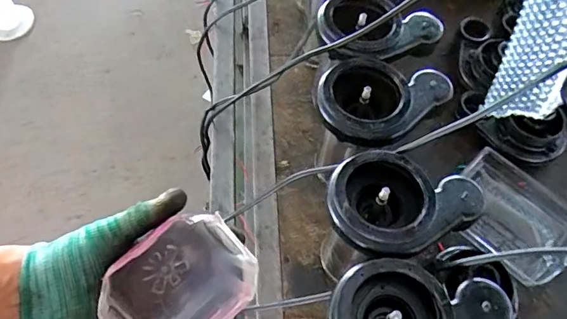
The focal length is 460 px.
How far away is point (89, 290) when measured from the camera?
1.115 feet

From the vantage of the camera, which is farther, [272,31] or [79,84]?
[79,84]

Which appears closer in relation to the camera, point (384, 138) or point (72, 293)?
point (72, 293)

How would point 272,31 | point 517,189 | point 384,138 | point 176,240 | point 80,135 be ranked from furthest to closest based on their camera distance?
point 80,135, point 272,31, point 517,189, point 384,138, point 176,240

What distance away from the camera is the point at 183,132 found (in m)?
1.70

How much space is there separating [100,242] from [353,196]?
289 millimetres

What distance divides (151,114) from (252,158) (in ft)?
3.75

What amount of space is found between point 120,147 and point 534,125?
1.35 meters

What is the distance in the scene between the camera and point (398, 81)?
0.57 metres

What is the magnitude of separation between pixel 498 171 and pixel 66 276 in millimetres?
643

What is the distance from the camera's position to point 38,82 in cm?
175.0

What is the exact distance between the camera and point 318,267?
639 millimetres

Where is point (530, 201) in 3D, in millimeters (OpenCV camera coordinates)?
(382, 65, 706)

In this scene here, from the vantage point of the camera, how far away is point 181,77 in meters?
1.89

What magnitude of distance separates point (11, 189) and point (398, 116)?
5.095ft

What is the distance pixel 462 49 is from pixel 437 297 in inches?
21.79

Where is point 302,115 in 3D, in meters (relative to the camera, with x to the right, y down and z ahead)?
(0.033, -0.074, 0.776)

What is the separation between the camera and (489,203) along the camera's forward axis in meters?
0.69

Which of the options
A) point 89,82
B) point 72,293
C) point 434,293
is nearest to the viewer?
point 72,293

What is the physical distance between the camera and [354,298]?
452 millimetres

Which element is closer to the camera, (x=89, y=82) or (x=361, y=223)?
(x=361, y=223)

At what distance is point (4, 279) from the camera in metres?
0.34

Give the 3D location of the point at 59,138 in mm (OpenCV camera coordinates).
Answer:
(-798, -74, 1630)
